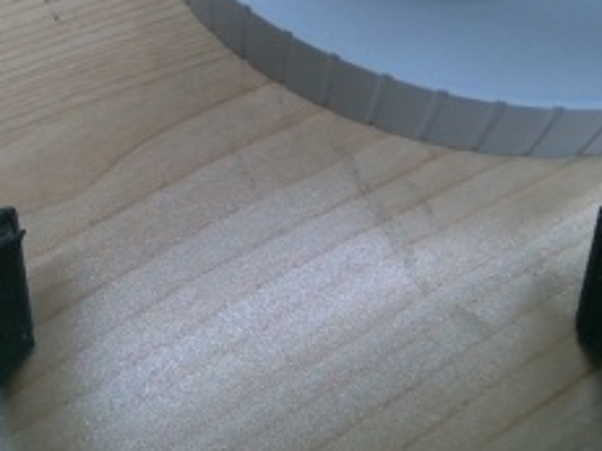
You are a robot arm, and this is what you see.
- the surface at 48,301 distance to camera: 11.2 cm
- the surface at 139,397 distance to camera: 10.6 cm
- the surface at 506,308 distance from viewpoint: 12.1 cm
